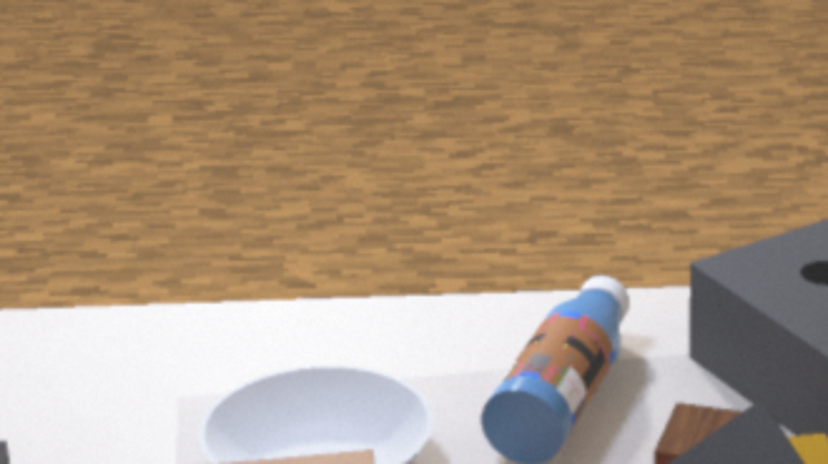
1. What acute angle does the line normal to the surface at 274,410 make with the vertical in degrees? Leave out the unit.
43
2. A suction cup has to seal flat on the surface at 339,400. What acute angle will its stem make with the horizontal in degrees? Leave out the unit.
46
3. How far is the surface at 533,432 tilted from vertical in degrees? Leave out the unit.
0
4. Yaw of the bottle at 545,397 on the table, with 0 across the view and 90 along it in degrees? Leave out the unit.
68
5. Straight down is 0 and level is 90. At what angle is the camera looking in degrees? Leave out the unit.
63
